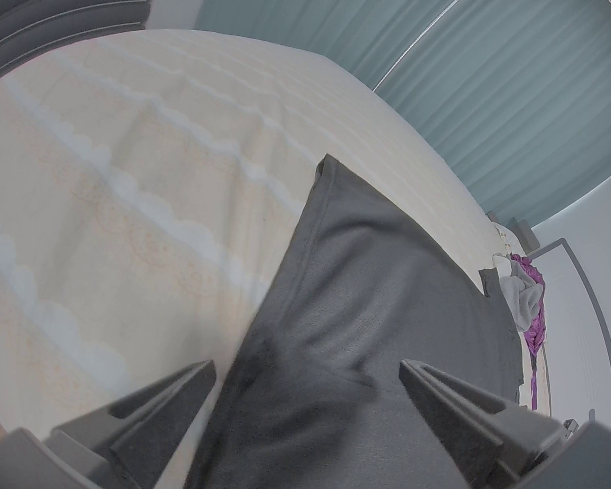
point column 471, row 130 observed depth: 112 cm
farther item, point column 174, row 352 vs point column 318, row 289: point column 318, row 289
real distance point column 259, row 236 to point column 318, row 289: 5 cm
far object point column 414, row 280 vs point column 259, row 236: point column 414, row 280
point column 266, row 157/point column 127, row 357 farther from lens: point column 266, row 157
